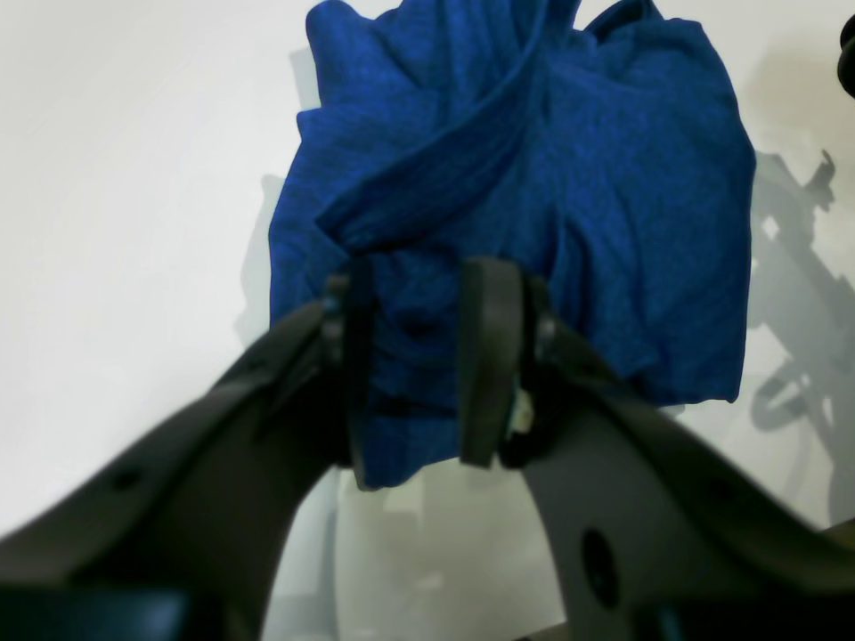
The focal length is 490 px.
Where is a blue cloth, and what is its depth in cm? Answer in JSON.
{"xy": [530, 141], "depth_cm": 15.1}
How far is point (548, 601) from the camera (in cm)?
19.1
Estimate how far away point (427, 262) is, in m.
0.144
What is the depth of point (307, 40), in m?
0.184
